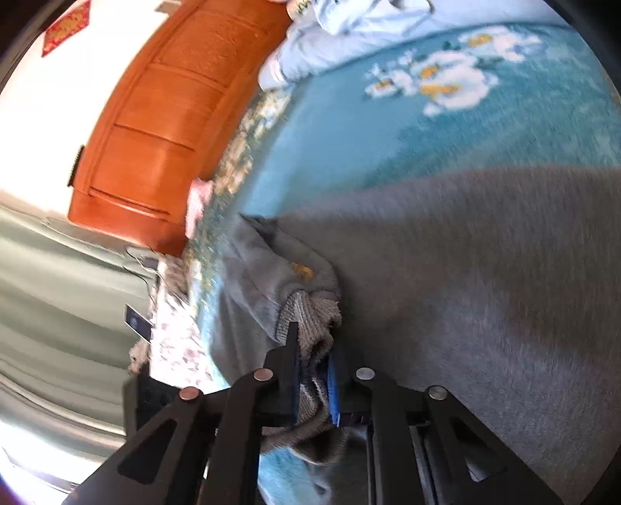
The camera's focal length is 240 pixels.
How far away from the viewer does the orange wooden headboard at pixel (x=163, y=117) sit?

Approximately 63.5 cm.

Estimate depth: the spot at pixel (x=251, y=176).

Depth: 46.1 cm.

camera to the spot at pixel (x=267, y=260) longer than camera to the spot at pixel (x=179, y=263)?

No

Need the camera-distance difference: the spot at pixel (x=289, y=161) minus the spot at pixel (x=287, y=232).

That's about 10.8 cm.

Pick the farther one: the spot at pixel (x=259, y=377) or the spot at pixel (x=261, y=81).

The spot at pixel (x=261, y=81) is further away.

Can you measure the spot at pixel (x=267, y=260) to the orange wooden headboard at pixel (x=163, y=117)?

approx 88.2 cm

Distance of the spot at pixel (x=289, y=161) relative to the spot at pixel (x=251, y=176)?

My estimate is 16.0 cm.

